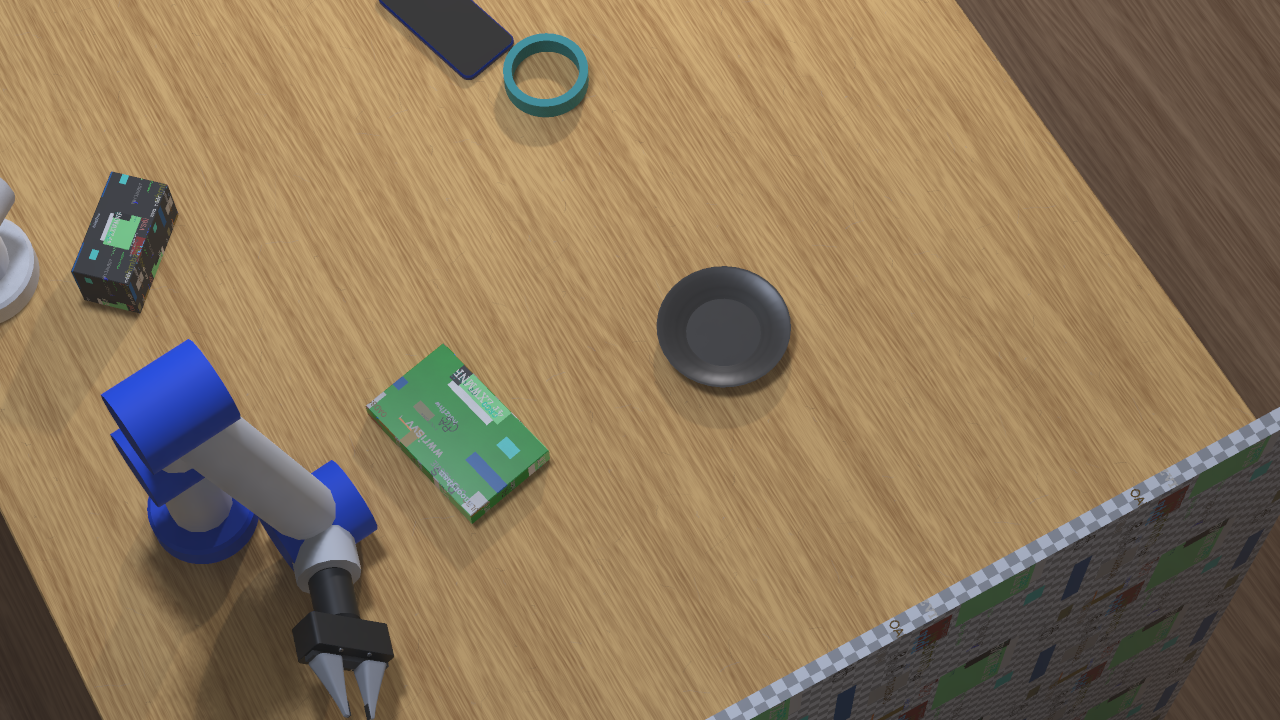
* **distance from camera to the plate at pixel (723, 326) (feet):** 9
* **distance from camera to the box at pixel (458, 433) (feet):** 9
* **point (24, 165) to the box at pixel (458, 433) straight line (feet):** 2
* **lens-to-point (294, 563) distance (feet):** 9
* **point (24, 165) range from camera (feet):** 10
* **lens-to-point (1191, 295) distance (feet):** 12
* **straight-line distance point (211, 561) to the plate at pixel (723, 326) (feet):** 2
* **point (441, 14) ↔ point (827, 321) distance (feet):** 2
